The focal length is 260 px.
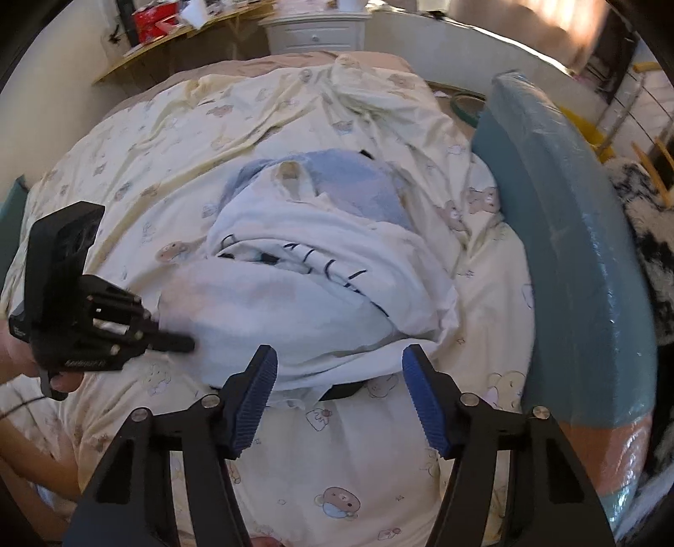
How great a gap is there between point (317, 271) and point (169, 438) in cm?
17.9

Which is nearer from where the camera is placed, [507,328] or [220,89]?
[507,328]

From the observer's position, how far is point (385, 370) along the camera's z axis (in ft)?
0.726

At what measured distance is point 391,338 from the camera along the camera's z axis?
0.232 meters

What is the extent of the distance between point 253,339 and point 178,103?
29.23 inches

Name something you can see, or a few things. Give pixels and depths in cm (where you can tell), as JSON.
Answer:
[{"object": "white garment", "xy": [303, 303], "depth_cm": 20.3}, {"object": "blue garment", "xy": [337, 177], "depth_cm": 33.3}, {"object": "teal padded bed rail", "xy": [581, 261]}, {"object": "white nightstand", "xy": [316, 33]}, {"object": "cluttered shelf", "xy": [173, 32]}]

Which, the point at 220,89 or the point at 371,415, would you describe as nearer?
the point at 371,415

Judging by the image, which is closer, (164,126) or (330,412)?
(330,412)

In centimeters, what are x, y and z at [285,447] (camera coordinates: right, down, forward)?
(-6.0, 19.7, 26.5)

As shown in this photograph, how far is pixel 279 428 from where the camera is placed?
27.5cm

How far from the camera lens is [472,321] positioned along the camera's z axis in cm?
25.4

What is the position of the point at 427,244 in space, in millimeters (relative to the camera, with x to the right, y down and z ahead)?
(116, -52, 306)

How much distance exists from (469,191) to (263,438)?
42.1 cm

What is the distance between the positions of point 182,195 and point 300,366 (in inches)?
14.36

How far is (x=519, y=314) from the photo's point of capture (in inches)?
8.93

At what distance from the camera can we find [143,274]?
330mm

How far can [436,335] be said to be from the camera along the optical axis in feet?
0.836

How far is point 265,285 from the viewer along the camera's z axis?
194 millimetres
